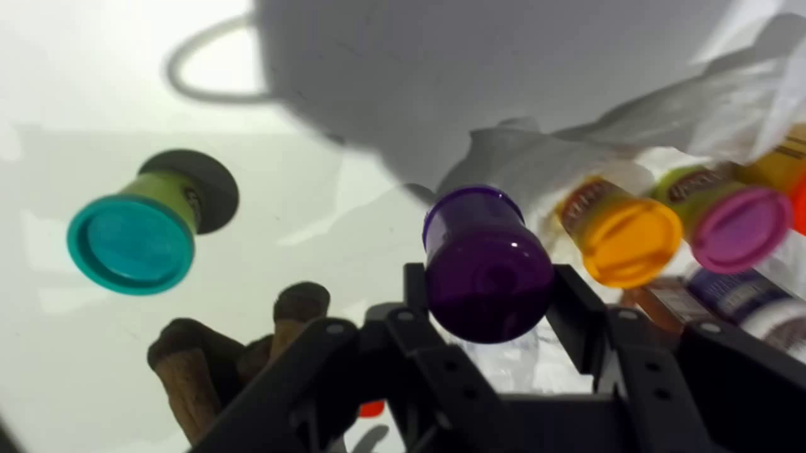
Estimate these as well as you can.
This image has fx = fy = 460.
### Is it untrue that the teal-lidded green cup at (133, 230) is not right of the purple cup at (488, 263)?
No

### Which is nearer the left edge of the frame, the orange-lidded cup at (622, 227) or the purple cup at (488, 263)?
The purple cup

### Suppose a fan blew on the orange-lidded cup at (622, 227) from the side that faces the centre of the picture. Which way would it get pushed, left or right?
Right

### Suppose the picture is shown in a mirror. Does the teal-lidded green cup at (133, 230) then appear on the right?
Yes

